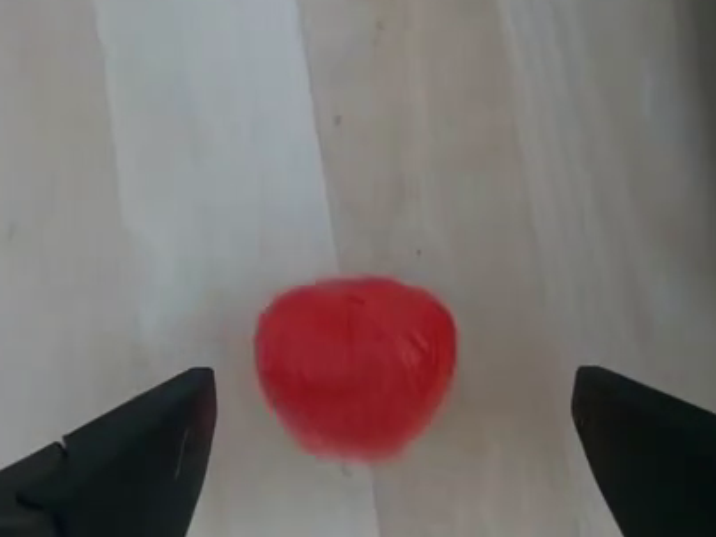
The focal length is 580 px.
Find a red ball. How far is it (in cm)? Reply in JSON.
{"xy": [357, 335], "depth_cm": 10.3}
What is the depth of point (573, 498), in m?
0.13
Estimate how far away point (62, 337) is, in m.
0.13
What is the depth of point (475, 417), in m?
0.13
